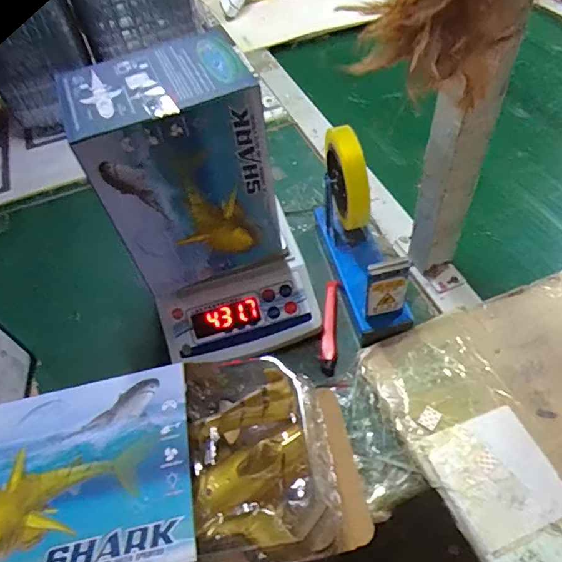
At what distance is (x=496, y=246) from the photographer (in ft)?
1.918

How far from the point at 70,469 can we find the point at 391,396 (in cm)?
29.8

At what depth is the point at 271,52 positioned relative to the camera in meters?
0.952

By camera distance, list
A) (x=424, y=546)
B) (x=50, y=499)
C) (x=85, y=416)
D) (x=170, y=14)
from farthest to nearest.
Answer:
(x=424, y=546) > (x=170, y=14) > (x=85, y=416) > (x=50, y=499)

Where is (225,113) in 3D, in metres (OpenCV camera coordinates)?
(-0.044, -0.132, 0.359)

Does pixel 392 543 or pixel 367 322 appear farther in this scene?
pixel 392 543

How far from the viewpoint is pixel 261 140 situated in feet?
1.305

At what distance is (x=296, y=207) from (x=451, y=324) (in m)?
0.274

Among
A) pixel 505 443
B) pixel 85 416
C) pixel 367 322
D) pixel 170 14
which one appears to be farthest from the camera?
pixel 170 14

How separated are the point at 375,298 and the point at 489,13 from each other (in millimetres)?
262

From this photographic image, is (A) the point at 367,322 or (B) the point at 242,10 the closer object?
(A) the point at 367,322

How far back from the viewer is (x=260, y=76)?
0.880 meters

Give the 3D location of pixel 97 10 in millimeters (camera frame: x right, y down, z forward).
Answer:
(-282, -415, 696)

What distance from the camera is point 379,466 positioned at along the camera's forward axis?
1.419ft

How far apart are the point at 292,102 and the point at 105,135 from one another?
1.734 ft

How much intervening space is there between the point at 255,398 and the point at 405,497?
16.7cm

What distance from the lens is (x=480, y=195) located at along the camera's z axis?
2.069 ft

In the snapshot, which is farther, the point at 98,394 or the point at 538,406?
the point at 538,406

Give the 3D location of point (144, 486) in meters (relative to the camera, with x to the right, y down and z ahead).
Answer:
(-0.100, 0.150, 0.335)

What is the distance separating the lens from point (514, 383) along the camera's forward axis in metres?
0.464

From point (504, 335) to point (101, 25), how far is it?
0.733 metres

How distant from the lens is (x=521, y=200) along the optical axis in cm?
63.3

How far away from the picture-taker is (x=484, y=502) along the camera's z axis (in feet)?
1.299
